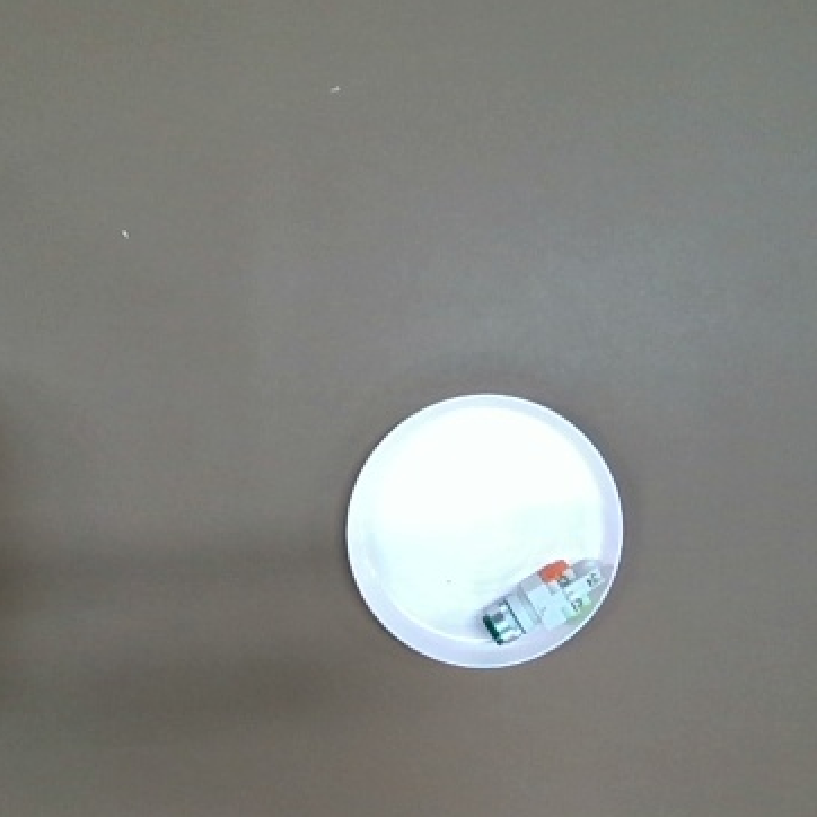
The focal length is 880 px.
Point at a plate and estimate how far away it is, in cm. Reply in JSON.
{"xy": [486, 488], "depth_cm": 59.4}
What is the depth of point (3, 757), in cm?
63.4
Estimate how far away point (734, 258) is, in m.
0.573
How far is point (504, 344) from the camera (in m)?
0.584
